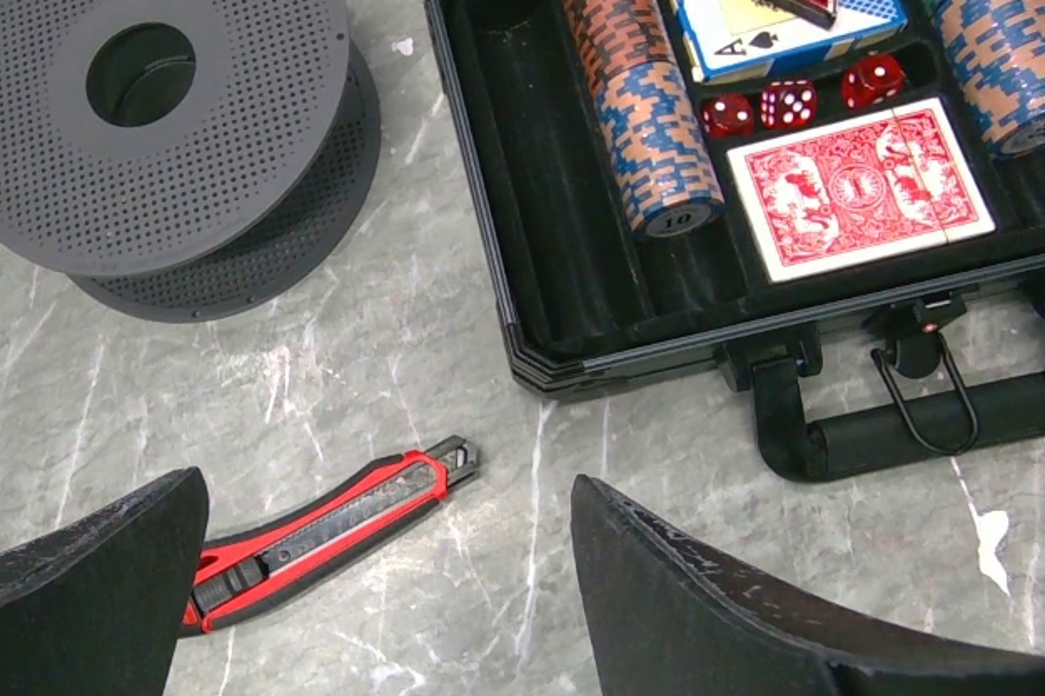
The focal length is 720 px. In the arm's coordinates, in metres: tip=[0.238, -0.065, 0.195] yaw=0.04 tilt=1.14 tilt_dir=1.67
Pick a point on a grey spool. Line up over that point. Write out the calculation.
Grey spool: at (144, 126)
Spot straight below the gripper: (459, 541)
Gap right in the image ≈ -0.134 m
Gap up in the image ≈ 0.179 m
Image right, in the arm's axes = (cos(yaw), sin(yaw)) = (cos(0.04), sin(0.04)) = (0.999, 0.040)
Image up, in the arm's axes = (-sin(yaw), cos(yaw)) = (-0.040, 0.999)
Move = gap right * image right + gap up * image up = -0.134 * (0.999, 0.040) + 0.179 * (-0.040, 0.999) = (-0.141, 0.173) m
Goal = tip + move = (0.238, -0.065) + (-0.141, 0.173) = (0.097, 0.108) m
Distance to move = sqrt((-0.141)^2 + 0.173^2) = 0.223 m
Lined up already (within 0.02 m)? 0.223 >= 0.02, so no
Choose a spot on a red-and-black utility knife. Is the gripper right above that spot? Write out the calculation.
Red-and-black utility knife: at (267, 563)
Spot straight below the gripper: (459, 541)
Gap right in the image ≈ -0.085 m
Gap up in the image ≈ -0.010 m
Image right, in the arm's axes = (cos(yaw), sin(yaw)) = (cos(0.04), sin(0.04)) = (0.999, 0.040)
Image up, in the arm's axes = (-sin(yaw), cos(yaw)) = (-0.040, 0.999)
Move = gap right * image right + gap up * image up = -0.085 * (0.999, 0.040) + (-0.010) * (-0.040, 0.999) = (-0.085, -0.013) m
Goal = tip + move = (0.238, -0.065) + (-0.085, -0.013) = (0.153, -0.078) m
Distance to move = sqrt((-0.085)^2 + (-0.013)^2) = 0.086 m
Lined up (within 0.02 m)? 0.086 >= 0.02, so no
